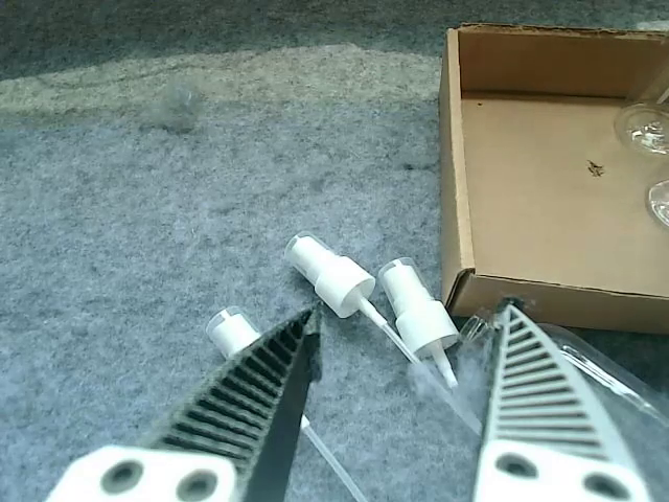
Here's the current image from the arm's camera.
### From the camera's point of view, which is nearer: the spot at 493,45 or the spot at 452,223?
The spot at 452,223.

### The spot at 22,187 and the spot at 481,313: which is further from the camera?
The spot at 22,187.

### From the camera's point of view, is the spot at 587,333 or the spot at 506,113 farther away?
The spot at 506,113.

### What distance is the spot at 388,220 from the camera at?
241 mm.

